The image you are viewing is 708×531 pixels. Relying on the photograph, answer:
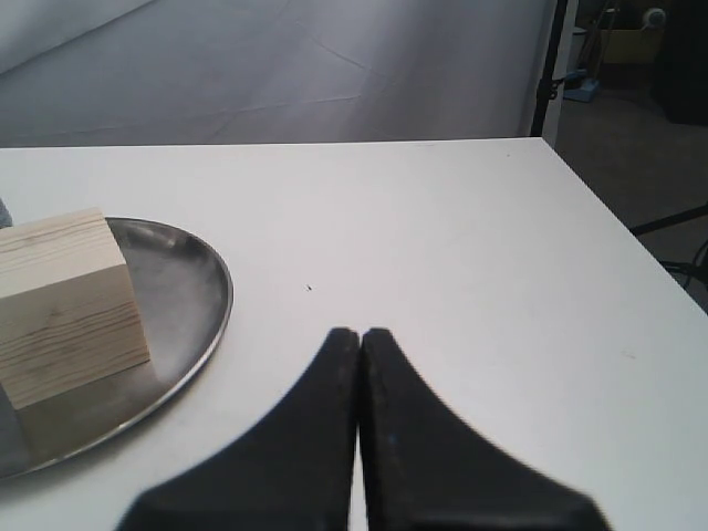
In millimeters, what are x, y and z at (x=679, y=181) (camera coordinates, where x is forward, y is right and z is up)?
(2104, 1247, 237)

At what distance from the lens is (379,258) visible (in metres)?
0.47

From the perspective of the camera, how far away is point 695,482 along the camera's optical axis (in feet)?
0.97

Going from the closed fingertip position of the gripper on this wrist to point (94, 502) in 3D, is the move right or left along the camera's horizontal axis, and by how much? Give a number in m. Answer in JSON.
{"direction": "left", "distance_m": 0.134}

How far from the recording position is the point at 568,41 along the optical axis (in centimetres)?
105.5

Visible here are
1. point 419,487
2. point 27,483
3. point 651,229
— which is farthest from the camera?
point 651,229

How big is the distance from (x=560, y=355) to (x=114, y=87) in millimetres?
999

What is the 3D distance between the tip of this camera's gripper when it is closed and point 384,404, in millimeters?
38

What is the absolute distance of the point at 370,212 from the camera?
20.96 inches

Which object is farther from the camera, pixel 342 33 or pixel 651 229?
pixel 651 229

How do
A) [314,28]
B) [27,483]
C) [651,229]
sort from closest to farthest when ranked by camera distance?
[27,483] → [314,28] → [651,229]

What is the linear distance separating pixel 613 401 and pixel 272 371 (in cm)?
21.5

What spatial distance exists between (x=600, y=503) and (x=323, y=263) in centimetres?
26.1

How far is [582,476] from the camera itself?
0.30 metres

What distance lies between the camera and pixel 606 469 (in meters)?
0.30

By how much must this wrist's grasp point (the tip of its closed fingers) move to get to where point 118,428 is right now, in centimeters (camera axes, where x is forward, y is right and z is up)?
(18.2, -13.0, -6.8)

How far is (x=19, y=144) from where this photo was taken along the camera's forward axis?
111.3 centimetres

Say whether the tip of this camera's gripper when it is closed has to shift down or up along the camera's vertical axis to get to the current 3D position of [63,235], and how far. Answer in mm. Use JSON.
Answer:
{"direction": "up", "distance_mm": 39}

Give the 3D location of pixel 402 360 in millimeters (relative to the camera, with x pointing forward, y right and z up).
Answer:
(101, 9, -21)

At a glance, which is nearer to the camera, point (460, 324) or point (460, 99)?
point (460, 324)

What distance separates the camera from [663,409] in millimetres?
336

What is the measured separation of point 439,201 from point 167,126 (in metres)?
0.75

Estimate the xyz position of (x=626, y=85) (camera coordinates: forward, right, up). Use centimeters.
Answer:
(303.1, 150.4, 87.2)

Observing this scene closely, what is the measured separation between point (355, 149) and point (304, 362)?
356 mm

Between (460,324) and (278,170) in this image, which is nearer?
(460,324)

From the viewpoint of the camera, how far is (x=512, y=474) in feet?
0.21

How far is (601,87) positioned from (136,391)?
10.507 ft
